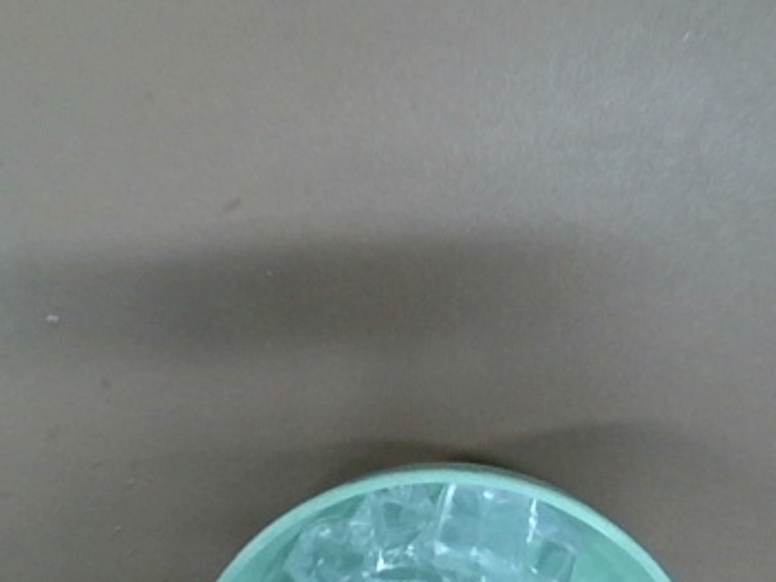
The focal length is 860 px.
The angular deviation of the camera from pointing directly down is 10 deg.
